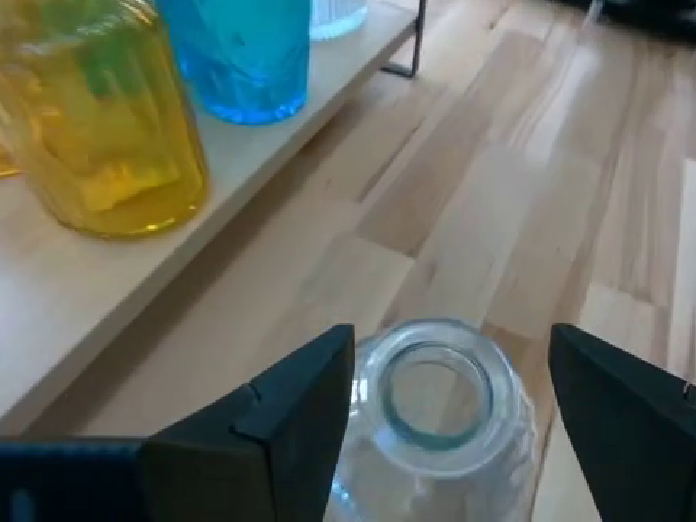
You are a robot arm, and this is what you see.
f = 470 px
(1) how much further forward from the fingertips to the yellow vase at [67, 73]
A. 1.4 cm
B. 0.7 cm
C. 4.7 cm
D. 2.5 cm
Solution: C
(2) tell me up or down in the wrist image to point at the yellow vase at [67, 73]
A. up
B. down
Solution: A
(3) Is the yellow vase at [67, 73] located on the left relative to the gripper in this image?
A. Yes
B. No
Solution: A
